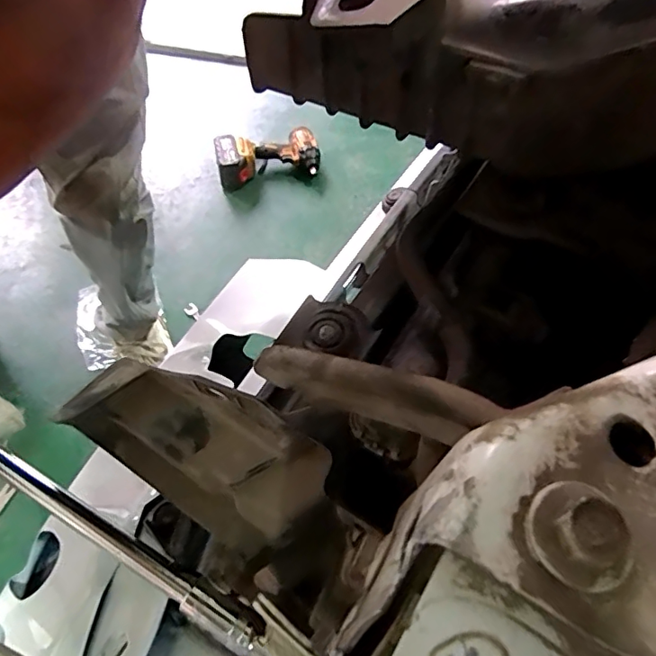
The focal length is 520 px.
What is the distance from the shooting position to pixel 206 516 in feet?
0.978

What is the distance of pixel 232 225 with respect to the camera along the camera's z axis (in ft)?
4.003

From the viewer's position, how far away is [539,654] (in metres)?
0.082

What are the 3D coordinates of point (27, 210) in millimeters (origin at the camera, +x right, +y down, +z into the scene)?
(-691, -271, 1191)

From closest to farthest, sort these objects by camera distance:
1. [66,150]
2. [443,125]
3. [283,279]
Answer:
1. [443,125]
2. [283,279]
3. [66,150]

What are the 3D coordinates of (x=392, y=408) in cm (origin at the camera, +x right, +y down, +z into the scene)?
(2.0, 2.5, 16.2)

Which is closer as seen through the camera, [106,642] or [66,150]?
[106,642]

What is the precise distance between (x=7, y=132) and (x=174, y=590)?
26.2 cm

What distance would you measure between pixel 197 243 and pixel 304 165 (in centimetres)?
32.5

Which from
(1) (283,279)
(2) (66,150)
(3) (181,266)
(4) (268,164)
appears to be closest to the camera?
(1) (283,279)

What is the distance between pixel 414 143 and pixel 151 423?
4.137 ft

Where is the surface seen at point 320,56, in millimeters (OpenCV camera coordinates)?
(-3, -126, 243)

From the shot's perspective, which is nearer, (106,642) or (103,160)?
(106,642)

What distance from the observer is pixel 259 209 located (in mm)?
1250

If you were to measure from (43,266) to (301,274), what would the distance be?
880 mm

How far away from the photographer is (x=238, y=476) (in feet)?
0.886

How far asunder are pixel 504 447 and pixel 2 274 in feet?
4.063

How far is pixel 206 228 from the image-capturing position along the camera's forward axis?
1.203 m

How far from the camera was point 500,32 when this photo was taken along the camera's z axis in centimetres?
19.7

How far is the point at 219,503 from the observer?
11.96 inches

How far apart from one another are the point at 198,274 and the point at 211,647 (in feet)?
2.962

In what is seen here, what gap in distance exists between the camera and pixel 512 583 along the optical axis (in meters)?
0.084

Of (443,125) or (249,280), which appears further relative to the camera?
(249,280)
